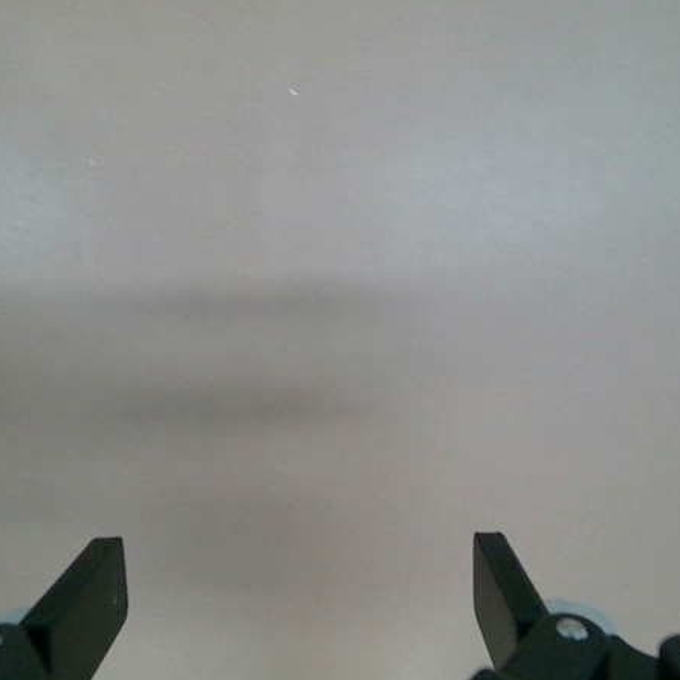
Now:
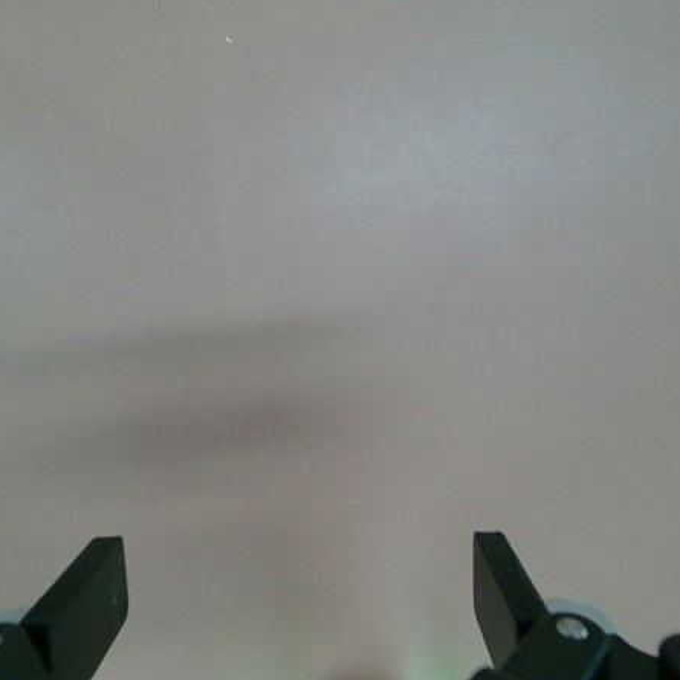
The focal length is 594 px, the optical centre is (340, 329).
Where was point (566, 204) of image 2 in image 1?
[659, 309]
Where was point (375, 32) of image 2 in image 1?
[456, 96]
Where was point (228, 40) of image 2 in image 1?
[290, 92]
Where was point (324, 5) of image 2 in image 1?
[402, 61]
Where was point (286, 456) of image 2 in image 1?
[308, 551]
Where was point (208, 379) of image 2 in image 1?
[231, 459]
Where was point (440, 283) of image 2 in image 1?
[502, 384]
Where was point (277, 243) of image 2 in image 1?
[321, 320]
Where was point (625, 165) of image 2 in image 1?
out of view
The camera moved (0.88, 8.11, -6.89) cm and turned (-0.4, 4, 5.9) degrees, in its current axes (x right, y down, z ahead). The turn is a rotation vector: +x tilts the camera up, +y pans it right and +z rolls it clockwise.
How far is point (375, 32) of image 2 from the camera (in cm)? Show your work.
In image 1: (456, 96)
Lens distortion: small
Corrected for the turn = (456, 96) rotated by (0.4, -4, -5.9) degrees = (389, 85)
Parallax in y = 85 - 32 = 53 px
Pixels from centre = 85 - 329 = -244 px
Depth = (focal length × move down - pixels from centre × move ahead) / parallax = (594 × 8.11 - (-244) × (-6.89)) / 53 = (4817.34 - 1681.16) / 53 = 3136.18 / 53 = 59.2 cm
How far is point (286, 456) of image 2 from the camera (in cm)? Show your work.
In image 1: (308, 551)
Lens distortion: small
Corrected for the turn = (308, 551) rotated by (0.4, -4, -5.9) degrees = (289, 552)
Parallax in y = 552 - 456 = 96 px
Pixels from centre = 552 - 329 = 223 px
Depth = (focal length × move down - pixels from centre × move ahead) / parallax = (594 × 8.11 - 223 × (-6.89)) / 96 = (4817.34 - (-1536.47)) / 96 = 6353.81 / 96 = 66.2 cm
